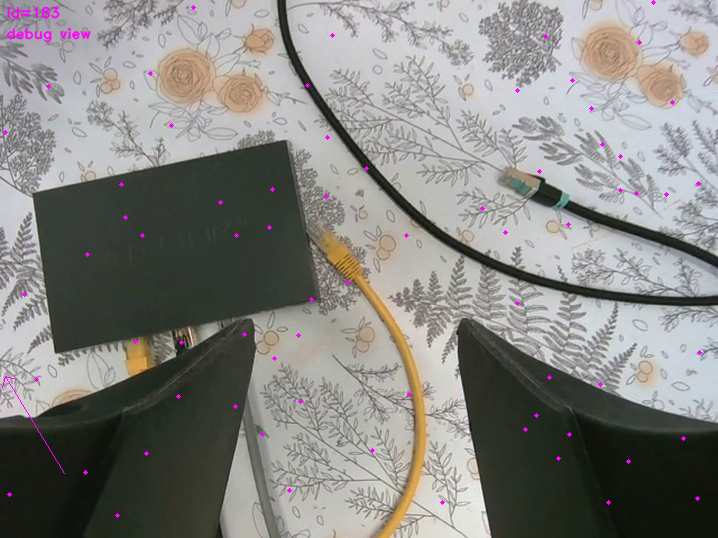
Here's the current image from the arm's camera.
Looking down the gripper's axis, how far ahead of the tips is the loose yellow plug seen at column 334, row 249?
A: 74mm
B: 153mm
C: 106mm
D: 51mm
C: 106mm

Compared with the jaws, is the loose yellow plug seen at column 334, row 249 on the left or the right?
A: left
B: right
A: left

